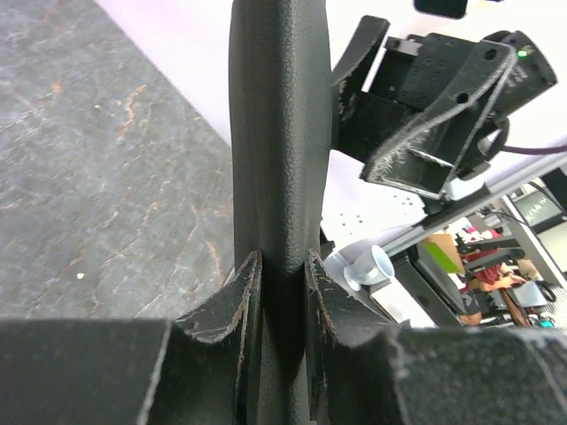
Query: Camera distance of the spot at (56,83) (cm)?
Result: 49.4 cm.
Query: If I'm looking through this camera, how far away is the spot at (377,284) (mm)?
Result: 835 mm.
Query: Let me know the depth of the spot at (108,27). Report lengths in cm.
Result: 66.3 cm.
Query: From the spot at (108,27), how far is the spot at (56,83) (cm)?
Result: 24.3 cm.
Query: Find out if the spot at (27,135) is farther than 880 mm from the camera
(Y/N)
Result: N.
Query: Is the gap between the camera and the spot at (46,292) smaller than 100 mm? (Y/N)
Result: N.
